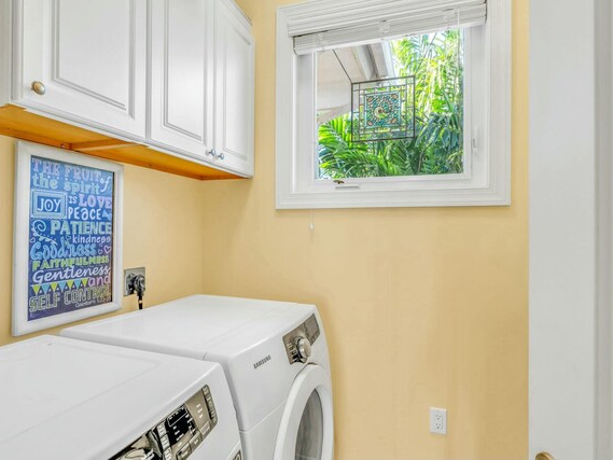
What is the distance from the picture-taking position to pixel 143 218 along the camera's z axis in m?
1.49

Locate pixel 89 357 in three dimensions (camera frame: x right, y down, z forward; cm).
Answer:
(-51, 30, 81)

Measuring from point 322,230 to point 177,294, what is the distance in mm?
766

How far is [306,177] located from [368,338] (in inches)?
32.4

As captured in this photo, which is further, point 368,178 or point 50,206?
point 368,178

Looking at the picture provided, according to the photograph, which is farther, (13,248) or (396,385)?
(396,385)

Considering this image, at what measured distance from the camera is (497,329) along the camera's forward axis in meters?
1.46

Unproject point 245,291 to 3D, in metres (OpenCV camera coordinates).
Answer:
(-0.32, 0.31, 1.79)

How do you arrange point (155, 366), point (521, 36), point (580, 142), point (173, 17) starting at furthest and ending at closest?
point (521, 36) > point (173, 17) > point (155, 366) > point (580, 142)

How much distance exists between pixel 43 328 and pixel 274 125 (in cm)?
124

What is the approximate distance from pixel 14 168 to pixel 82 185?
0.21 meters

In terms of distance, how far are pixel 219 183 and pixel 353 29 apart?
983 millimetres

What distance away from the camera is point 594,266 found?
1.35 feet

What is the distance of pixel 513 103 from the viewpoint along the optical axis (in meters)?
1.43

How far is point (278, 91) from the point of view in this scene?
1.71m

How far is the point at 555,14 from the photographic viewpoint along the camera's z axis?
1.60ft

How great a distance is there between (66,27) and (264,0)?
3.93 ft

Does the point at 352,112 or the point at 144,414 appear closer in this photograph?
the point at 144,414

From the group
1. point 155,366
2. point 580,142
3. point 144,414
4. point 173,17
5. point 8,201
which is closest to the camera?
point 580,142

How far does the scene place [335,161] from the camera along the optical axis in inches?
69.0

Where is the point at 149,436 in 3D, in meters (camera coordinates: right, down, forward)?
(-0.25, 0.33, 0.55)

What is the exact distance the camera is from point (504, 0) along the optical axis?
1.42 meters

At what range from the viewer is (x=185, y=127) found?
48.5 inches
